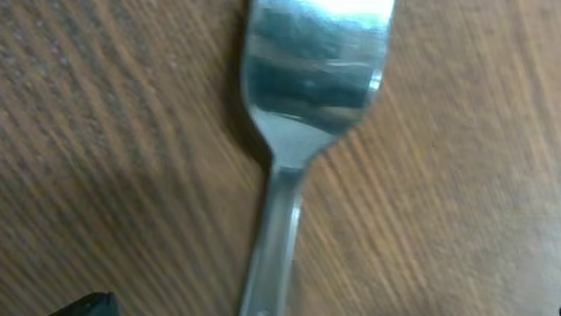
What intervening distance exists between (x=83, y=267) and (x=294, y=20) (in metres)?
0.08

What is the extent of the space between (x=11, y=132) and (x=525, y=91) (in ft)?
0.39

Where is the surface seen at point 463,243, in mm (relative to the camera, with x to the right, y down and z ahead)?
(50, 23, 120)

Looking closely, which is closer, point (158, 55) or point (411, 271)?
point (158, 55)

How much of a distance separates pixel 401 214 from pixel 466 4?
0.176 ft

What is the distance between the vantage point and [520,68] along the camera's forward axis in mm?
102

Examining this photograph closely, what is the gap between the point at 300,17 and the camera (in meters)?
0.09

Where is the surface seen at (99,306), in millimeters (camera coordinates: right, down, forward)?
(-34, 28, 92)

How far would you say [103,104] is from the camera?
0.11 metres

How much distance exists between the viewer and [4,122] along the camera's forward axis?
0.359 ft

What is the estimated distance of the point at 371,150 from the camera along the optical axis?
110 millimetres

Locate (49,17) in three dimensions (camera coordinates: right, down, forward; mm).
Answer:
(-48, -29, 101)

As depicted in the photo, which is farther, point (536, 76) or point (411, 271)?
point (411, 271)

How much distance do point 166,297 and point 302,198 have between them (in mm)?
46

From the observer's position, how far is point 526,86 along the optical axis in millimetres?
103

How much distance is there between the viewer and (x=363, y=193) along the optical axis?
0.12 m

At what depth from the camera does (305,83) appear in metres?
0.09

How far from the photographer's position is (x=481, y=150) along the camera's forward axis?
0.11 meters

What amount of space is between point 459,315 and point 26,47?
0.13m

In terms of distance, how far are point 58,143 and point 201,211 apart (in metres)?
0.04
